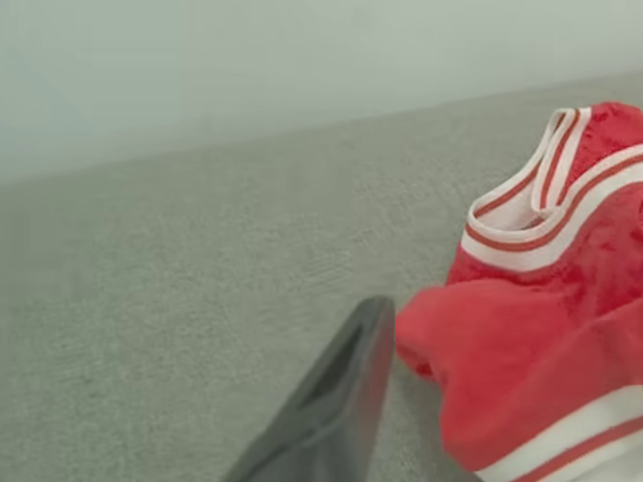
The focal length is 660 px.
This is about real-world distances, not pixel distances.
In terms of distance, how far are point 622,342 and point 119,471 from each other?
0.560ft

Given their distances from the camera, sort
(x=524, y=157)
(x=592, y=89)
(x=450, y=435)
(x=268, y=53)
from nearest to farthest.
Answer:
(x=450, y=435) → (x=524, y=157) → (x=592, y=89) → (x=268, y=53)

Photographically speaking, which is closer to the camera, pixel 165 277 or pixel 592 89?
pixel 165 277

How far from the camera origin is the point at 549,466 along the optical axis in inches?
6.40

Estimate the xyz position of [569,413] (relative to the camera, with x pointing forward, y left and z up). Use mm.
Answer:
(160, -63, -45)

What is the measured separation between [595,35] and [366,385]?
0.592m

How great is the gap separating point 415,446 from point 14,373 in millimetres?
151

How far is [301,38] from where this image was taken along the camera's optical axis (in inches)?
20.92

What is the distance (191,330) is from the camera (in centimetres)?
28.4

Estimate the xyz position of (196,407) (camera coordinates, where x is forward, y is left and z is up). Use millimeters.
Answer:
(254, 43, -60)

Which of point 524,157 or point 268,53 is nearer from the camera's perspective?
point 524,157

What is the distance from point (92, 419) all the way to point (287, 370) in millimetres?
66

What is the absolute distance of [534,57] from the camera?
58.4 cm

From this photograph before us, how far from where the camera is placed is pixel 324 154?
0.385 m

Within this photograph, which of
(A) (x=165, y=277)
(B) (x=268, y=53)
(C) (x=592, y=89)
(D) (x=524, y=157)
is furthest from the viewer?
(B) (x=268, y=53)

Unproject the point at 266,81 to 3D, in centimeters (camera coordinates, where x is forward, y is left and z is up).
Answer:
(54.5, 3.7, 12.1)

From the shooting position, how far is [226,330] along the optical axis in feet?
0.925

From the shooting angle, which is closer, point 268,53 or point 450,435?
point 450,435

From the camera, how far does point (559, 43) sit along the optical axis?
585mm

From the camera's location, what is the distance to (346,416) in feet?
0.281

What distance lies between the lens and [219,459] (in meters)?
0.235

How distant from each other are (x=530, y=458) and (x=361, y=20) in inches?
17.00

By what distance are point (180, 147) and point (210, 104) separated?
4.1cm
